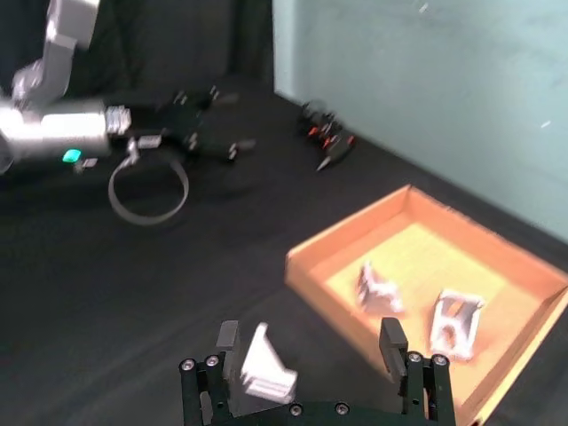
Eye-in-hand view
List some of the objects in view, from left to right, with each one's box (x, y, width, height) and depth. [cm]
1. white plastic part: [241, 323, 56, 81], 25.0 cm
2. orange cardboard box: [286, 186, 282, 240], 42.0 cm
3. black red tool: [297, 102, 58, 69], 58.1 cm
4. silver metal bracket: [357, 261, 47, 52], 30.9 cm
5. silver metal bracket: [430, 290, 55, 70], 31.5 cm

